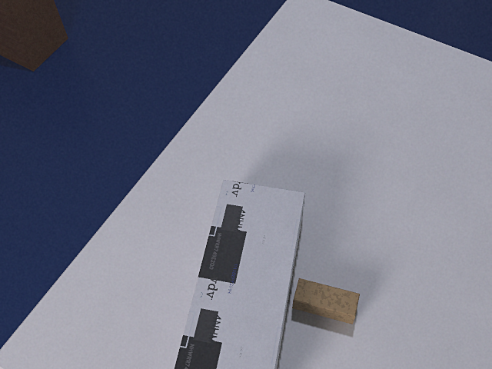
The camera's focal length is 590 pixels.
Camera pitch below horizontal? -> About 58°
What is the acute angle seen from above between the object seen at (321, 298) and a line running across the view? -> About 16°
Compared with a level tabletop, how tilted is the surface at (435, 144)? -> About 0°
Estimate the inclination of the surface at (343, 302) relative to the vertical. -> About 90°
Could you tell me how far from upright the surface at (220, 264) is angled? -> About 90°
